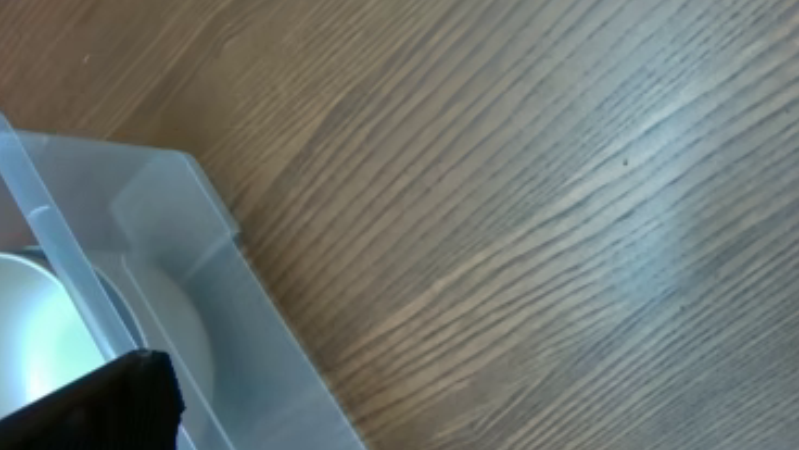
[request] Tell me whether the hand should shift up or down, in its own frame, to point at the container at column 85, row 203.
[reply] down
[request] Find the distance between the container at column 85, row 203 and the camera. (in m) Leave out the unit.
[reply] 0.355
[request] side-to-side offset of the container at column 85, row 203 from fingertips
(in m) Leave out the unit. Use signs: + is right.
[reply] -0.213
